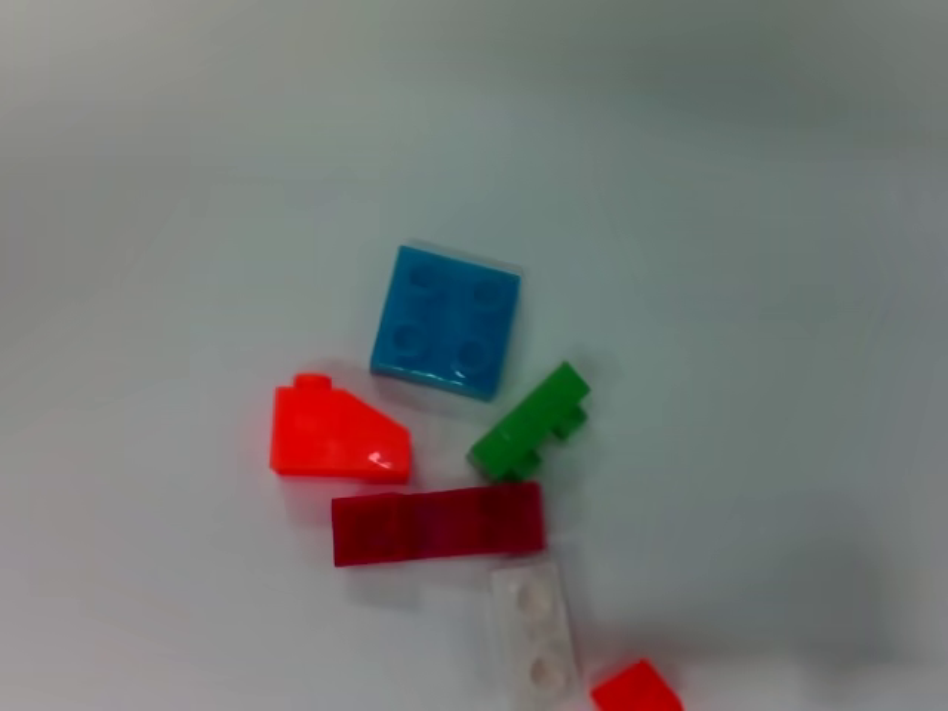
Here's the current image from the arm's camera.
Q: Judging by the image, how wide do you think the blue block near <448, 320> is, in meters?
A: about 0.032 meters
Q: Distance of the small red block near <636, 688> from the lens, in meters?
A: about 0.204 meters
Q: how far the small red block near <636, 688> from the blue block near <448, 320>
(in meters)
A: about 0.095 meters
